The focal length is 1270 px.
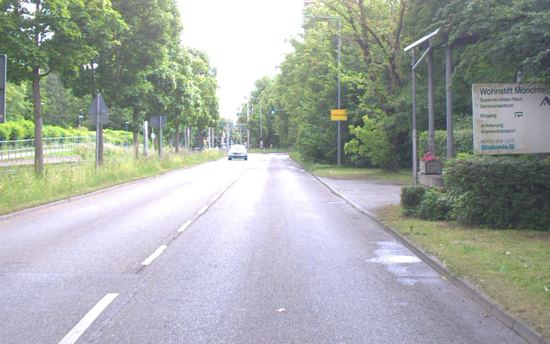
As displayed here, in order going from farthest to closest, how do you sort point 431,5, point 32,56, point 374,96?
point 374,96 > point 431,5 > point 32,56

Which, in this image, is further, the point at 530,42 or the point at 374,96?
the point at 374,96

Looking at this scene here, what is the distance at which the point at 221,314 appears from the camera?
1158 centimetres

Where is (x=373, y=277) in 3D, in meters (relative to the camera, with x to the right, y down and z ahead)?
(1.15, 1.22, 14.74)

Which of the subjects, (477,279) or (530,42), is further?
(530,42)

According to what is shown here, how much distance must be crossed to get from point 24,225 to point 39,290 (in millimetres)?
10064

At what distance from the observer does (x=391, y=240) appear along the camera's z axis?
20.1m

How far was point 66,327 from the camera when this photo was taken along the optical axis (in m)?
10.8

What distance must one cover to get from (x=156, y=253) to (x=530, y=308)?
780 centimetres

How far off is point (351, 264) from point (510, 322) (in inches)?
218

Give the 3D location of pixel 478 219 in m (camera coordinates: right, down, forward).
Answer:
(3.31, 0.77, 20.61)

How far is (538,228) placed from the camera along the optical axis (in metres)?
20.3

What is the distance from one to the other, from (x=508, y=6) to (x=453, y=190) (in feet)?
15.3

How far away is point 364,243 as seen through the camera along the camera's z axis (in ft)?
64.3

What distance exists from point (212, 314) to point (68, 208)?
17650mm

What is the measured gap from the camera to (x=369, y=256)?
1723 cm

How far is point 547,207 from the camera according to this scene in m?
22.4

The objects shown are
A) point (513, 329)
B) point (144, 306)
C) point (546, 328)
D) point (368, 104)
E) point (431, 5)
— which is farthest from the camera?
point (368, 104)

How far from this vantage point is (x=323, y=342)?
9960mm

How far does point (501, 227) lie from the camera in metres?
20.3

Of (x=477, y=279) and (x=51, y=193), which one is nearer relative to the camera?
(x=477, y=279)

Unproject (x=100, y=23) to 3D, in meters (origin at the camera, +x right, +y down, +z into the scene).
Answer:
(-5.18, -4.38, 37.61)

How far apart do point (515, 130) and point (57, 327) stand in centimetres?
1334
